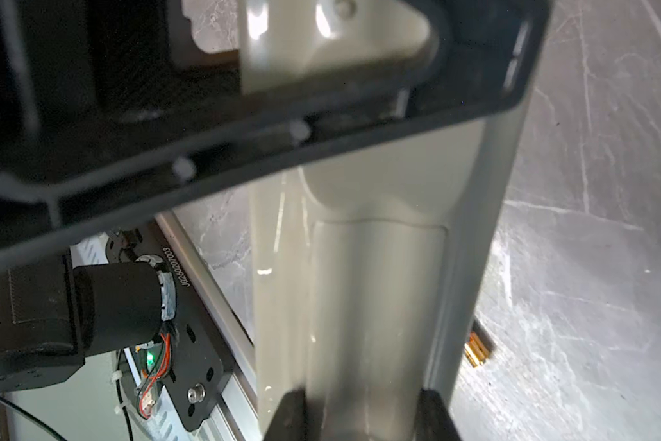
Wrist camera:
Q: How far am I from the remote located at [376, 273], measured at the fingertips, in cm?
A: 4 centimeters
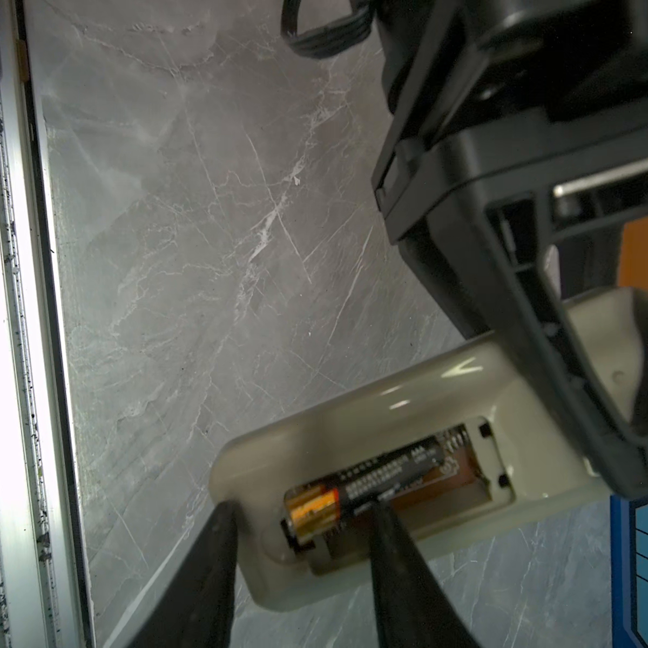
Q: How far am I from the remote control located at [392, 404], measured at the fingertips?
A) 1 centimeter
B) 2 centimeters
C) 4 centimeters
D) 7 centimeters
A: C)
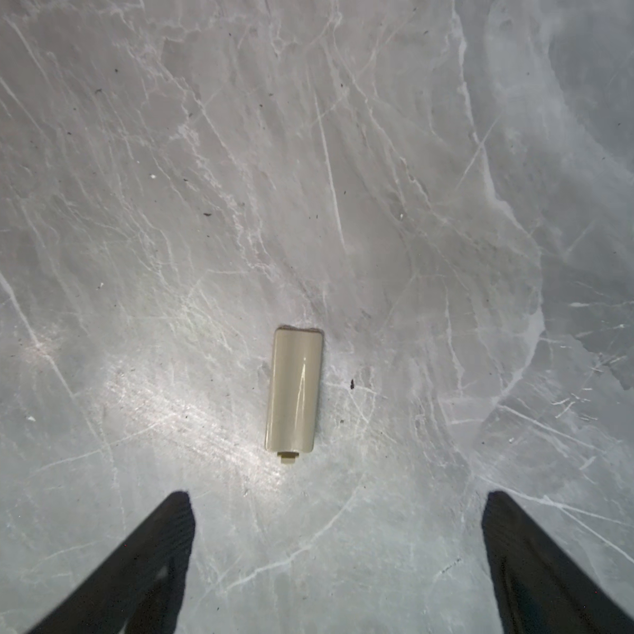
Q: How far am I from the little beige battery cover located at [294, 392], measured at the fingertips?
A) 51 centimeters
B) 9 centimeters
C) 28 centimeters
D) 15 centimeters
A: B)
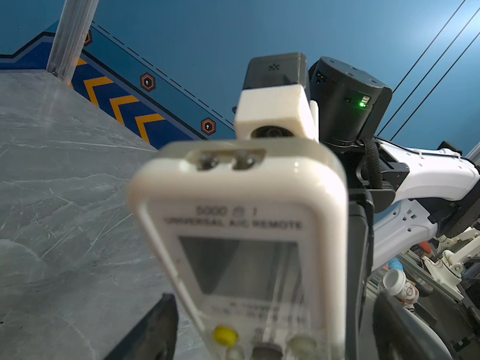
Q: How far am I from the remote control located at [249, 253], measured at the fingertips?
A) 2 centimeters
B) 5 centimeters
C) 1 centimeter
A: B)
